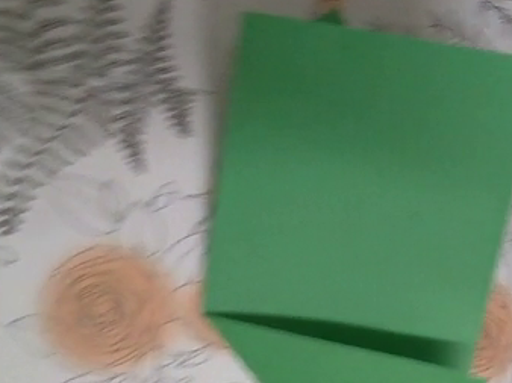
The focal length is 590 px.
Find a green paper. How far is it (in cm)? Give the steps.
Location: (374, 146)
Edge pixels: (210, 261), (482, 313)
Size in the image = √((482 − 210)² + (313 − 261)²) = 277 px
Physical size ≈ 9.6 cm
Depth = focal length × physical size ÷ size in the image = 590 × 9.6 ÷ 277 = 20.4 cm
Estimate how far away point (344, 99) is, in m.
0.19
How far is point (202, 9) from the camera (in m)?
0.20
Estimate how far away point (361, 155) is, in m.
0.19
